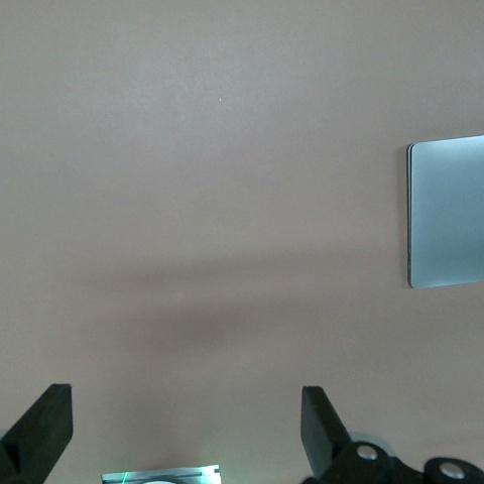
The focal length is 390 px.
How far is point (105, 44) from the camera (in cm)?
50.2
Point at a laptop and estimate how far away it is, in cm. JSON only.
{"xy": [470, 184], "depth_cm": 54.1}
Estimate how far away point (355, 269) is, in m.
0.569
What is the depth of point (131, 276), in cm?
56.7
